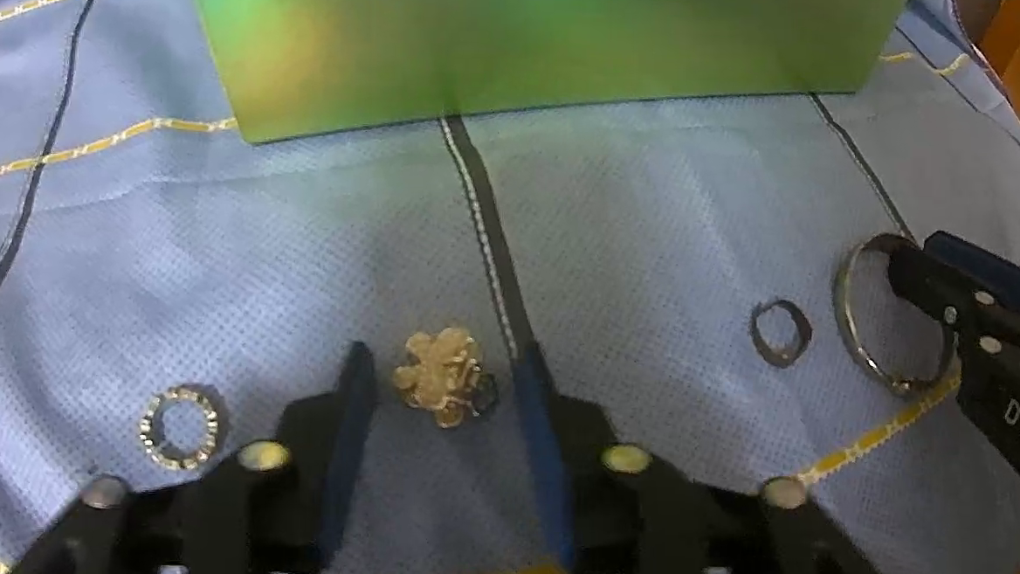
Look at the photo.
Input: dist the gold floral ornament seen at 449,384 to the blue cloth seen at 17,223? Answer in m.
Output: 0.169m
Input: For the gold floral ornament, is its width over 0.01m?
Output: Yes
